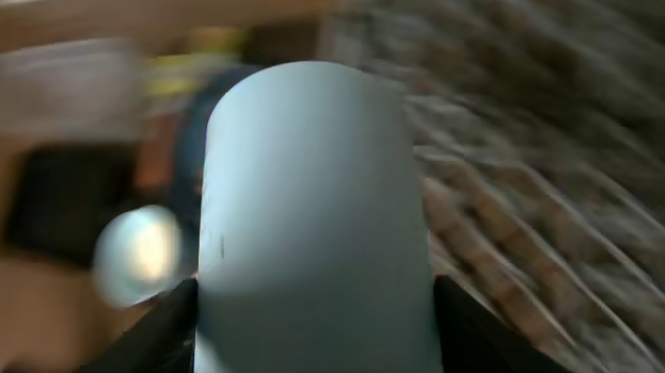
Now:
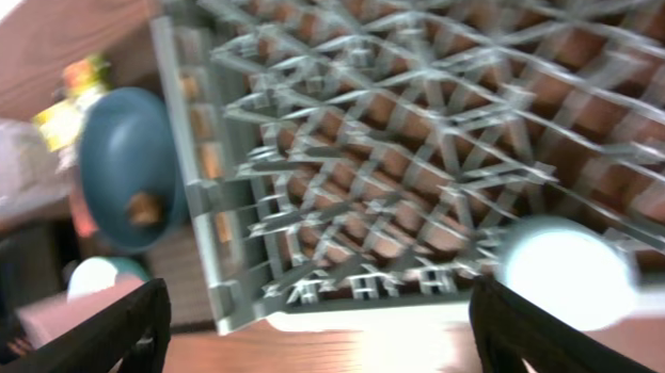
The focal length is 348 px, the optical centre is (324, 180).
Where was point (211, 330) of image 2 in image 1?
hidden
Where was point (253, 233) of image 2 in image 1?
hidden
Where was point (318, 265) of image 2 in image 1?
hidden
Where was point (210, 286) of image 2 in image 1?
hidden
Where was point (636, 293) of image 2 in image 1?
out of view
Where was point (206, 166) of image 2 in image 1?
hidden
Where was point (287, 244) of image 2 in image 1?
hidden
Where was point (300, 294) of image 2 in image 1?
hidden
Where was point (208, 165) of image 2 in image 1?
hidden
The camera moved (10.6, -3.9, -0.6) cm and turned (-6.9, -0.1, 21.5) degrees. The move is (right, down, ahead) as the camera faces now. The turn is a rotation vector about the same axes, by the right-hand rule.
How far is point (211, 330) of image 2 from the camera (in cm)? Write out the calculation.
Same point in image 1: hidden, so can't triangulate
Depth by eye ≈ 44.1 cm
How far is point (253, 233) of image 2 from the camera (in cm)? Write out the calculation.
Same point in image 1: hidden, so can't triangulate
Depth by eye ≈ 36.0 cm
